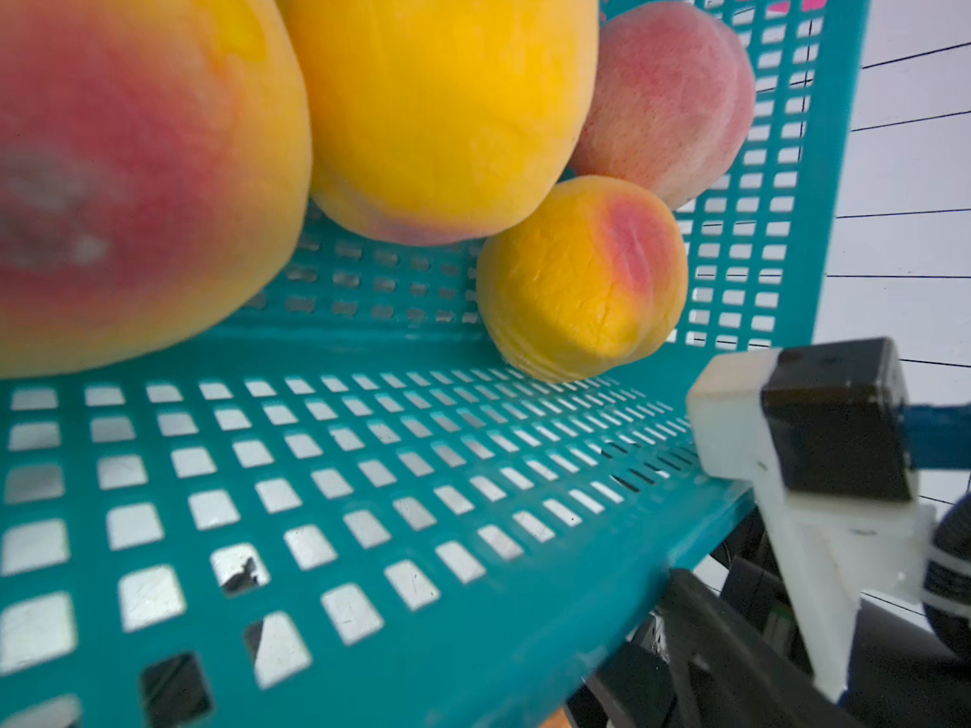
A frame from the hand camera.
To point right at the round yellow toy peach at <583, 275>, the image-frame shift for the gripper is up.
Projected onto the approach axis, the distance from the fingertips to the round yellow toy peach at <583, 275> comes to 70 millimetres.
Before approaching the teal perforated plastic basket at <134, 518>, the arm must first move 51 millimetres left and 31 millimetres up.
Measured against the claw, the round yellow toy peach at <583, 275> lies right.
